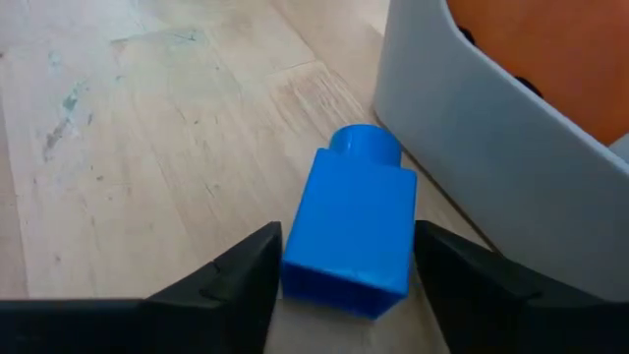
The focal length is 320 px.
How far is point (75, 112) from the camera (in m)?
0.135
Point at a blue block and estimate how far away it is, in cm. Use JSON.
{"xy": [346, 262], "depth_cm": 8.1}
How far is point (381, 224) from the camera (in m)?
0.087
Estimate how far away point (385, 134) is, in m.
0.112
